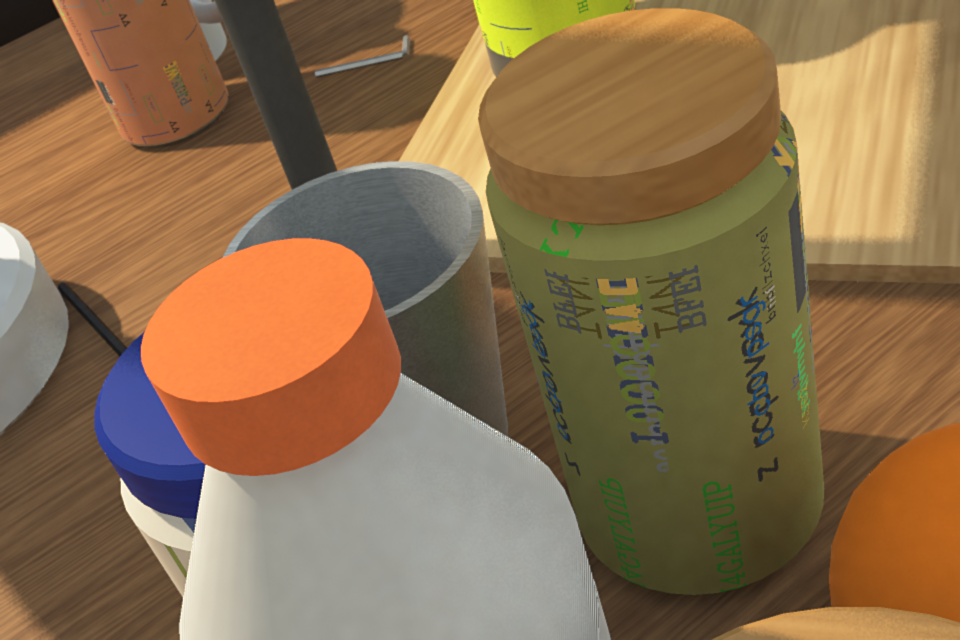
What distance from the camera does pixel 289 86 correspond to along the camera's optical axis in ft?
1.291

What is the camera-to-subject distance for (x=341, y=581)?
15.6cm

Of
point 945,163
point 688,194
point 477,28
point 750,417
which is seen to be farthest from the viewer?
point 477,28

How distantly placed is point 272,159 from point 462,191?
0.215 meters

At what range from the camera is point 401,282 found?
1.204 feet

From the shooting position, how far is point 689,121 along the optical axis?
22.9 cm

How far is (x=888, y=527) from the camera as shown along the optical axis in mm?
242

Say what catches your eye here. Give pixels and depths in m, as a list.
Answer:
- jar (663,290): 0.239 m

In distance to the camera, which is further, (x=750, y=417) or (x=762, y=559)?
(x=762, y=559)

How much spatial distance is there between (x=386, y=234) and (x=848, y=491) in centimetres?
14.7

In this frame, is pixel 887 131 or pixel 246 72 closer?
pixel 246 72

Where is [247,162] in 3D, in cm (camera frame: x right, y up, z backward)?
(-10.0, 6.8, -52.6)

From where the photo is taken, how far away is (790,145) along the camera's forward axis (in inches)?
9.77

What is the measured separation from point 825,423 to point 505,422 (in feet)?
0.299

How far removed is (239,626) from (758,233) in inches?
5.09

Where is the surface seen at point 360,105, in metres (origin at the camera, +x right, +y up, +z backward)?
(-0.053, 0.095, -0.540)

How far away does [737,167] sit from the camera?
9.11 inches

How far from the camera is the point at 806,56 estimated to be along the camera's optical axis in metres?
0.473
